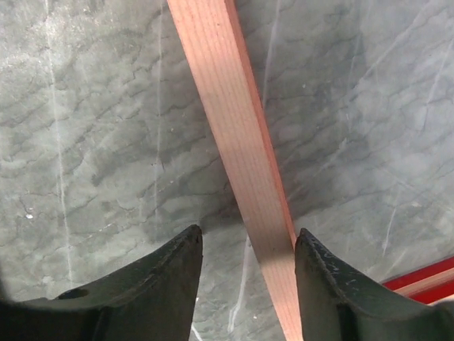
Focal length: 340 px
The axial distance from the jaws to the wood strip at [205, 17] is 31 millimetres.
